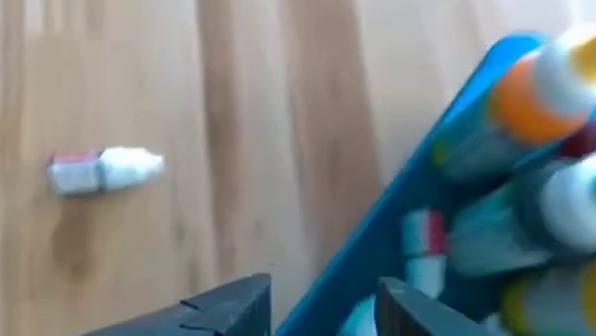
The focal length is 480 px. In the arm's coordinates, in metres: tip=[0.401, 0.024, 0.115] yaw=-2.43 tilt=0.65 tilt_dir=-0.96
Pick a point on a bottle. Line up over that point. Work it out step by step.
Bottle: at (102, 169)
Spot straight below the gripper: (288, 323)
Error right in the image ≈ -0.085 m
Error up in the image ≈ 0.065 m
Image right, in the arm's axes = (cos(yaw), sin(yaw)) = (cos(-2.43), sin(-2.43)) = (-0.757, -0.653)
Image up, in the arm's axes = (-sin(yaw), cos(yaw)) = (0.653, -0.757)
Move = error right × image right + error up × image up = -0.085 × (-0.757, -0.653) + 0.065 × (0.653, -0.757) = (0.107, 0.006) m
New position = tip + move = (0.401, 0.024) + (0.107, 0.006) = (0.508, 0.030) m
Distance to move = √(0.107² + 0.006²) = 0.107 m
Already lined up (within 0.02 m)? 0.107 ≥ 0.02, so no
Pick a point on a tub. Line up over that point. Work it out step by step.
Tub: at (395, 265)
Spot straight below the gripper: (288, 323)
Error right in the image ≈ 0.053 m
Error up in the image ≈ 0.027 m
Image right, in the arm's axes = (cos(yaw), sin(yaw)) = (cos(-2.43), sin(-2.43)) = (-0.757, -0.653)
Image up, in the arm's axes = (-sin(yaw), cos(yaw)) = (0.653, -0.757)
Move = error right × image right + error up × image up = 0.053 × (-0.757, -0.653) + 0.027 × (0.653, -0.757) = (-0.022, -0.055) m
New position = tip + move = (0.401, 0.024) + (-0.022, -0.055) = (0.379, -0.031) m
Distance to move = √((-0.022)² + (-0.055)²) = 0.059 m
Already lined up (within 0.02 m)? 0.059 ≥ 0.02, so no
